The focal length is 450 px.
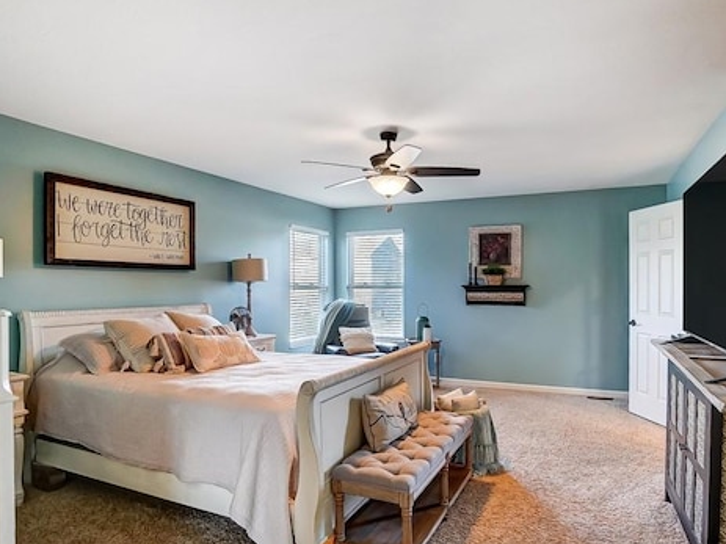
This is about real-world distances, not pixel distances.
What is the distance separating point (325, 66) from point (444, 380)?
4.51 m

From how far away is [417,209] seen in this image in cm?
618

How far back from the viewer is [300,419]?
2.03 meters

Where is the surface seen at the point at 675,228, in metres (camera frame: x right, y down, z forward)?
(2.88, -0.40, 3.88)

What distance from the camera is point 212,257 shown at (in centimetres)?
473

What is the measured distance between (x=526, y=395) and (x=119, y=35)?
498cm

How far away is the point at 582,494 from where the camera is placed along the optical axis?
2.68 meters

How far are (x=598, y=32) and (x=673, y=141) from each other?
6.60 ft

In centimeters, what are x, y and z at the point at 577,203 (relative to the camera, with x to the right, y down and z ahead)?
(262, -83, 524)

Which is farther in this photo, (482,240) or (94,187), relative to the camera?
(482,240)

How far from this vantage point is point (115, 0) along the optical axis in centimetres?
191

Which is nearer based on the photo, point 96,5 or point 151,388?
point 96,5

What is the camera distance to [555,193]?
5360 mm

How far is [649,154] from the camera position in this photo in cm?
372

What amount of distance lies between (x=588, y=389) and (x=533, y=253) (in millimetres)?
1783

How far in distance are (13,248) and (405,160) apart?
8.98ft

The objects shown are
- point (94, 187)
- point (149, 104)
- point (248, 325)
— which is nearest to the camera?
point (149, 104)

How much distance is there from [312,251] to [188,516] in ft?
13.3

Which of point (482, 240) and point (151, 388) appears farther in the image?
point (482, 240)

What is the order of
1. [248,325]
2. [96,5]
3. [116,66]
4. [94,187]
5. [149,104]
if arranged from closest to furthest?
[96,5], [116,66], [149,104], [94,187], [248,325]

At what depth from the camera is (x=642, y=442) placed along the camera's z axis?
3.51 metres

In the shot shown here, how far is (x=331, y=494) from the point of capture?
2.13 m

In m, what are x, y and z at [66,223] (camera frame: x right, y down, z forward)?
(-2.15, -0.35, 3.51)
